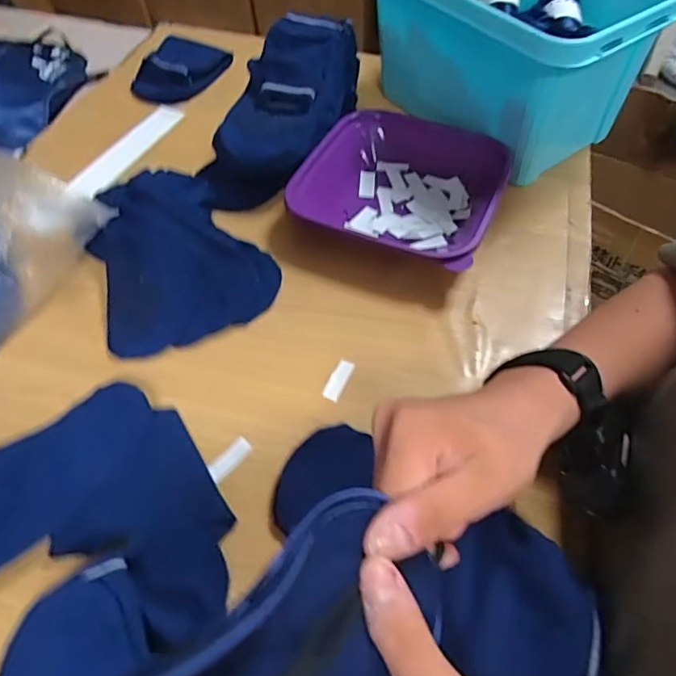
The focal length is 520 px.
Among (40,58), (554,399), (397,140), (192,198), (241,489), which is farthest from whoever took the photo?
(40,58)

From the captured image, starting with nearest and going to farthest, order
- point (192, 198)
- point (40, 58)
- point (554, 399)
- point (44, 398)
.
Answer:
point (554, 399) → point (44, 398) → point (192, 198) → point (40, 58)

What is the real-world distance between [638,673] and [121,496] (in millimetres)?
298

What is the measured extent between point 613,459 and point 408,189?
0.339 metres

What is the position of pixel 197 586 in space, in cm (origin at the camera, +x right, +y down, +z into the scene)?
(-7.9, 14.2, 32.7)

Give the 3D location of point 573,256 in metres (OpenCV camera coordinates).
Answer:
(0.222, -0.078, 0.468)

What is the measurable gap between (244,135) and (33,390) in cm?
28.6

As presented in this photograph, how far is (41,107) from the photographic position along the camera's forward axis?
1.980 feet

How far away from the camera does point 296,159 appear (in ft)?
1.619

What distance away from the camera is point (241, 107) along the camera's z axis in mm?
520

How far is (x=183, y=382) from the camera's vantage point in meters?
0.413

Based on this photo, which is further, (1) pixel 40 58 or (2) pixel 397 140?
(1) pixel 40 58

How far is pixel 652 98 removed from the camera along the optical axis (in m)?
1.030

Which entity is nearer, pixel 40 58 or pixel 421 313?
pixel 421 313

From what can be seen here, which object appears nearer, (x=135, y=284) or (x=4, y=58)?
(x=135, y=284)

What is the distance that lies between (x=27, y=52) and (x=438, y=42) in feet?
1.667

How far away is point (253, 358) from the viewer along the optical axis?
0.424 metres

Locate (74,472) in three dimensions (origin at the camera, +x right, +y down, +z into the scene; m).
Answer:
(-0.163, 0.082, 0.356)

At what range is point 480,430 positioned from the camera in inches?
9.70

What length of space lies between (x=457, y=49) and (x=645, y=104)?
81.3 centimetres

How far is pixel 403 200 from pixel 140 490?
1.129 feet

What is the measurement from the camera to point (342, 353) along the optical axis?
42.4 cm

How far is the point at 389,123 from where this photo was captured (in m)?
0.538
